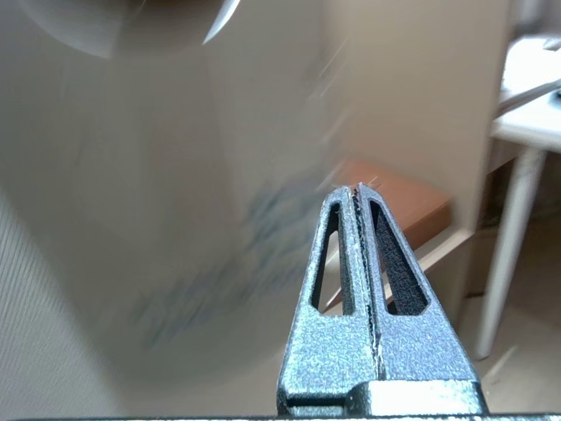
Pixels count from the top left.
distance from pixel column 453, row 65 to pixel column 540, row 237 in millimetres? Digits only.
1127
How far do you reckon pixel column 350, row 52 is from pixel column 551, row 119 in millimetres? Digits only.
487
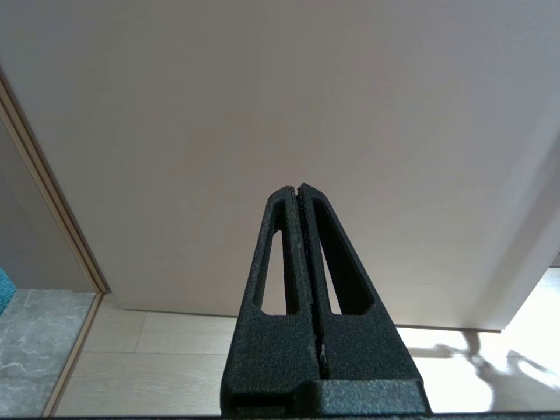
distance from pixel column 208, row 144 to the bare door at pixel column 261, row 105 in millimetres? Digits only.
116
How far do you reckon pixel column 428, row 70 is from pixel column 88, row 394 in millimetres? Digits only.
906
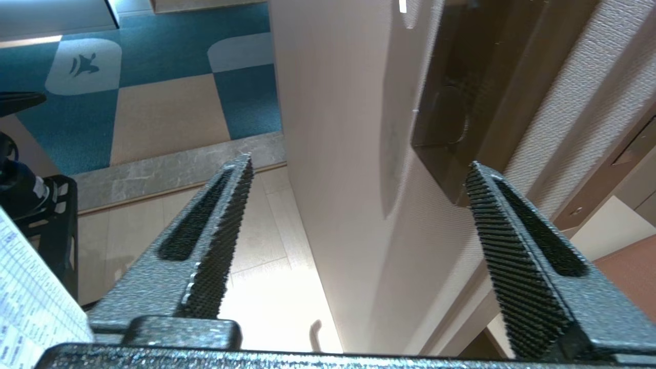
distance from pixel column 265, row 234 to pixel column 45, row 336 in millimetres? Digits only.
816
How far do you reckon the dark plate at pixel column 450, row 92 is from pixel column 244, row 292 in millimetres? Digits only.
1036
